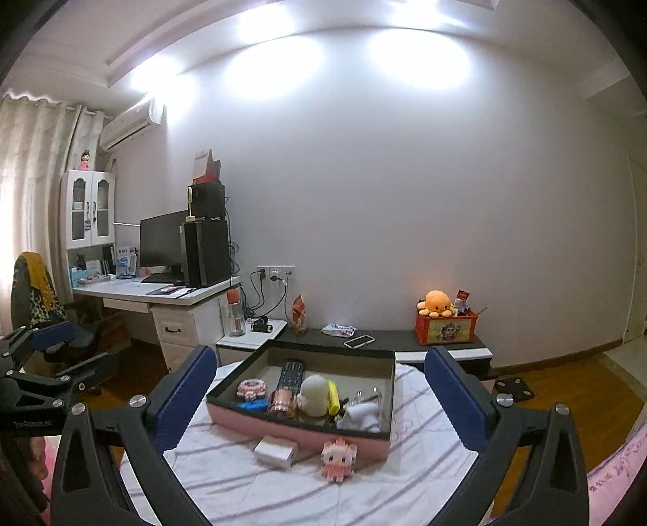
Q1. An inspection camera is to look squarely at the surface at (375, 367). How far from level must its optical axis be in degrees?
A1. 21°.

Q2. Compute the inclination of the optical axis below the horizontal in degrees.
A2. 9°.

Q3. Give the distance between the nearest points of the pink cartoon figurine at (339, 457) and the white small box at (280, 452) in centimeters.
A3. 4.0 cm.

